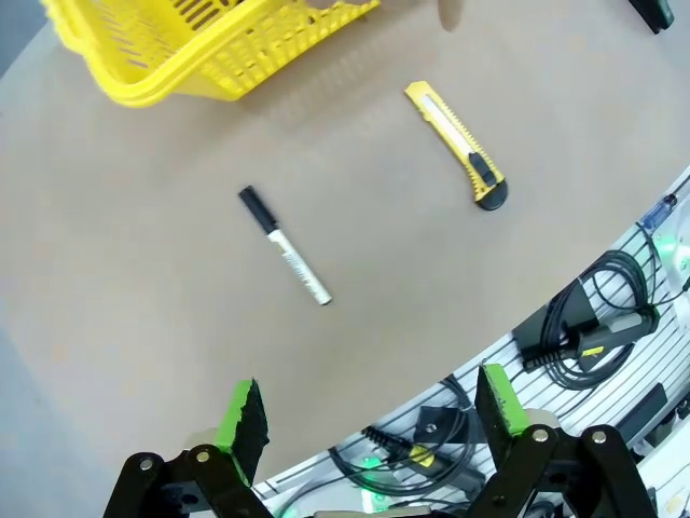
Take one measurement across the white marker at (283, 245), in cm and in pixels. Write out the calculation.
Real size ≈ 13.7 cm
Endpoints: (243, 189), (326, 304)
Size in pixels = √((326 - 243)² + (304 - 189)²) = 142 px
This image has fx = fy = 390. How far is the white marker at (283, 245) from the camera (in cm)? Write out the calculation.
Depth = focal length · real size / size in pixels = 390 · 13.7 / 142 = 37.6 cm
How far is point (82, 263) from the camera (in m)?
0.380
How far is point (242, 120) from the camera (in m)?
0.356
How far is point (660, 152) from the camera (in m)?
0.355
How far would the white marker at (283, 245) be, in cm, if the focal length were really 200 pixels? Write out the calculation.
Depth = focal length · real size / size in pixels = 200 · 13.7 / 142 = 19.3 cm
